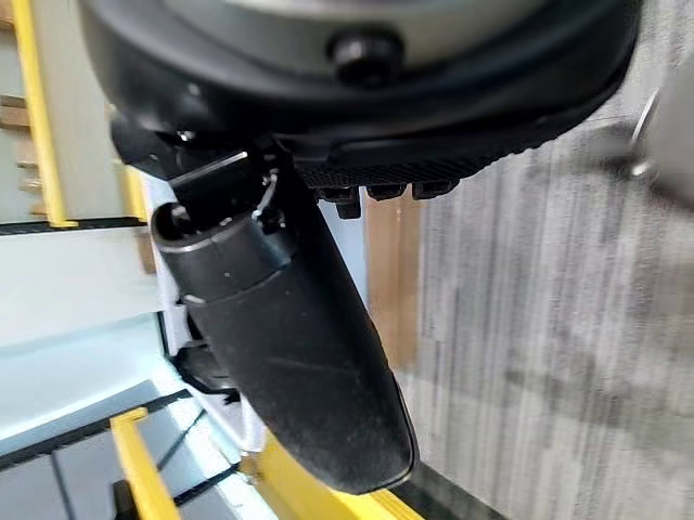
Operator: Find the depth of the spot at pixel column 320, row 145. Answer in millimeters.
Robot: 61mm
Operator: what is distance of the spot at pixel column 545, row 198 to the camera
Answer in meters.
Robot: 0.562m
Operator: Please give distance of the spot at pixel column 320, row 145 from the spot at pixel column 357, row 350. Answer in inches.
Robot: 1.8in
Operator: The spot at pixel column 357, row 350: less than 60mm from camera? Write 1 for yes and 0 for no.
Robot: 0
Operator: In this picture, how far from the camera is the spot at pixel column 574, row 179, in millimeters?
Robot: 526mm
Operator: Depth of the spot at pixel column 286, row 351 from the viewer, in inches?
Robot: 2.8in
